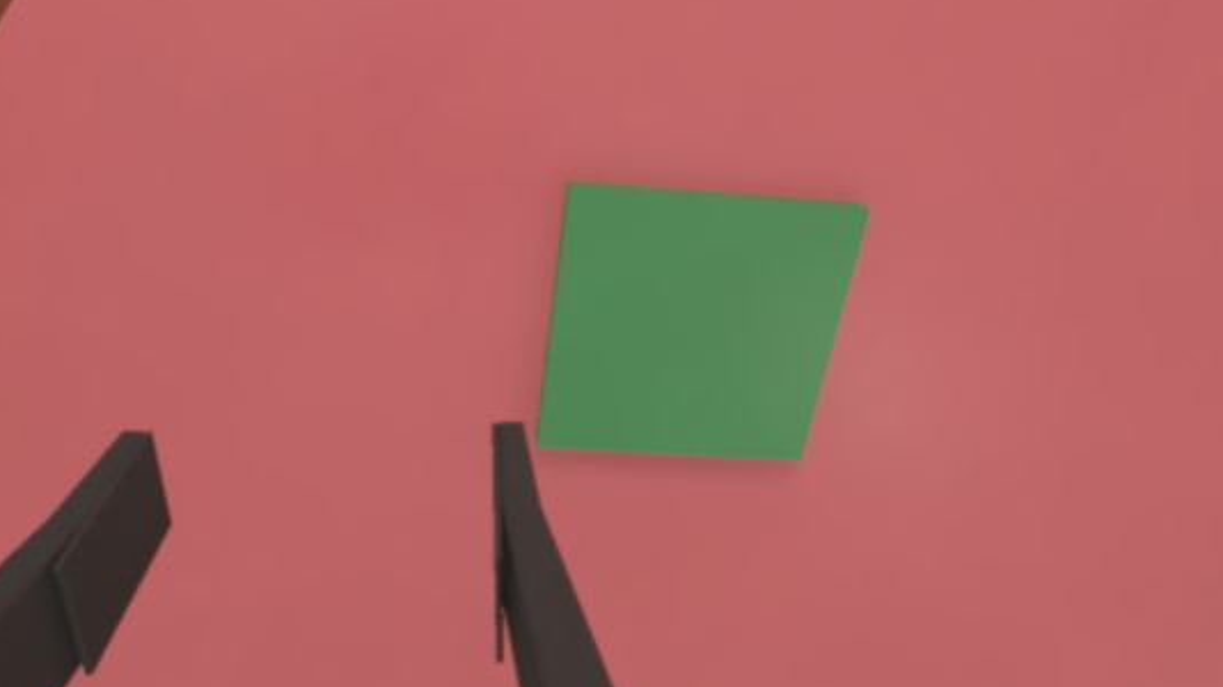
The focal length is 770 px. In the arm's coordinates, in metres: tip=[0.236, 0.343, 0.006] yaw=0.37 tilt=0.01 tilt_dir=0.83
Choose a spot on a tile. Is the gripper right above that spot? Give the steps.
Tile: at (695, 319)
Spot straight below the gripper: (373, 306)
Offset right in the picture ≈ 0.094 m
Offset up in the picture ≈ -0.004 m
Picture right, in the arm's axes = (cos(yaw), sin(yaw)) = (cos(0.37), sin(0.37)) = (0.932, 0.362)
Picture up, in the arm's axes = (-sin(yaw), cos(yaw)) = (-0.362, 0.932)
Move = offset right · picture right + offset up · picture up = 0.094 · (0.932, 0.362) + (-0.004) · (-0.362, 0.932) = (0.089, 0.030) m
Target = tip + move = (0.236, 0.343) + (0.089, 0.030) = (0.325, 0.373) m
Distance to move = √(0.089² + 0.030²) = 0.094 m
Lined up (within 0.02 m)? 0.094 ≥ 0.02, so no
